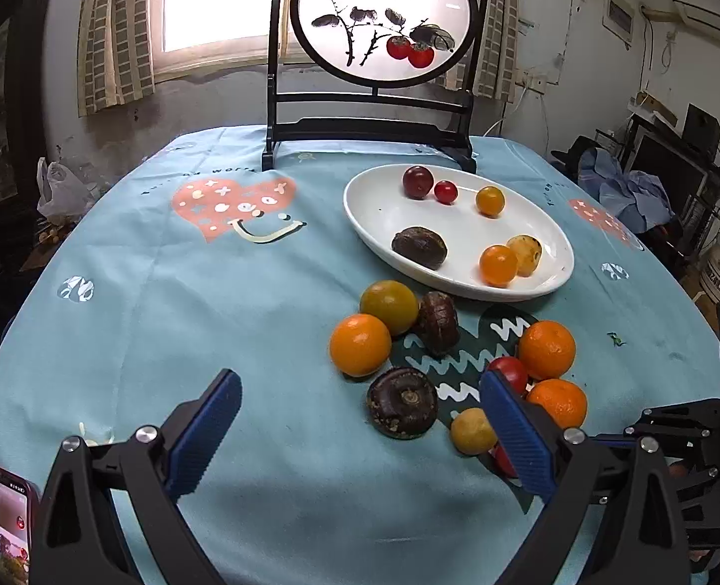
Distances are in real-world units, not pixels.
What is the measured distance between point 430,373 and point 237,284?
0.165 metres

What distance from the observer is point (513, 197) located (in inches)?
14.29

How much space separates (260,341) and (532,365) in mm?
190

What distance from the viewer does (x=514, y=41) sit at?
697 mm

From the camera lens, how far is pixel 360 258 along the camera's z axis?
10.94 inches

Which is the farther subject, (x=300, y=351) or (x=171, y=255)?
(x=171, y=255)

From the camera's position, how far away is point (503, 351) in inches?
8.37

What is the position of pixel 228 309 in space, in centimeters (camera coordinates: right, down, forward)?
(-10.0, 1.3, 21.7)

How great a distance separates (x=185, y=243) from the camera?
26.6cm

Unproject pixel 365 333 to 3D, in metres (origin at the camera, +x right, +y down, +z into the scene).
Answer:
(0.003, 0.024, 0.179)

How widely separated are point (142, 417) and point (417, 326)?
0.198m

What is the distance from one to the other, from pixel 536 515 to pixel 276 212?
358 mm

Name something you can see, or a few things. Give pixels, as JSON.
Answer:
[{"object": "phone", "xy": [2, 526]}]

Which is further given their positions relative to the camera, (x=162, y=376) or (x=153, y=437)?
(x=162, y=376)

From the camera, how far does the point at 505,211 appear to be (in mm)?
364

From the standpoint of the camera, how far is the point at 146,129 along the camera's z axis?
85.0 cm

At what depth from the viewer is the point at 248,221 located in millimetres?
304

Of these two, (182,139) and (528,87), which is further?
(528,87)
